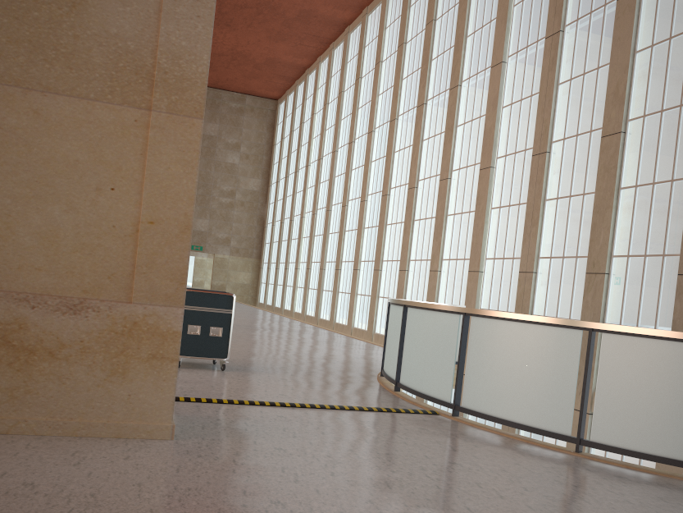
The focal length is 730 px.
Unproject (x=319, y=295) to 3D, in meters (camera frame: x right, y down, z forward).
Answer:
(-1.31, 2.35, 43.14)

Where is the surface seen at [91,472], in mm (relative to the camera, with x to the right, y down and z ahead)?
(-2207, 1904, 6378)

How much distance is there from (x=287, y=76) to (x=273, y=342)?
122 feet

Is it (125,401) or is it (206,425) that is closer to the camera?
(125,401)

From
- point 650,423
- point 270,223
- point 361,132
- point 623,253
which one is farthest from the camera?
point 270,223

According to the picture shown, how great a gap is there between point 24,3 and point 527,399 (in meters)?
7.81

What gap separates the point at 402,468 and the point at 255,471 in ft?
5.48

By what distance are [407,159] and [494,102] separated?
7974 mm

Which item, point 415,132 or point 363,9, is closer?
point 415,132

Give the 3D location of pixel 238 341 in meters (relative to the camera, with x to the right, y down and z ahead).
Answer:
(-3.03, 2.51, 21.30)

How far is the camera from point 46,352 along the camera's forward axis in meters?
7.60

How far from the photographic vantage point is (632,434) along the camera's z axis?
29.4 ft

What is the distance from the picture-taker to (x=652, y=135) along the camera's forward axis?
17.0 meters

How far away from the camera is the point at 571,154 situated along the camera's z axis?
20.1 m

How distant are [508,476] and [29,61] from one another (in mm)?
6635

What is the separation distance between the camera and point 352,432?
30.8 feet

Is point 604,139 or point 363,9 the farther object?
point 363,9

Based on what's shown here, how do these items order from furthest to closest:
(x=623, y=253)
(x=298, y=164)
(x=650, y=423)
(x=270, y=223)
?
1. (x=270, y=223)
2. (x=298, y=164)
3. (x=623, y=253)
4. (x=650, y=423)

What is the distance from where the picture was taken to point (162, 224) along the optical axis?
7.96 metres

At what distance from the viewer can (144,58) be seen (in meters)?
7.97

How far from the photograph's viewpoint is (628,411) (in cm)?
902

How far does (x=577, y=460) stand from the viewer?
8960mm

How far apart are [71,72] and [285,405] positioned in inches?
216
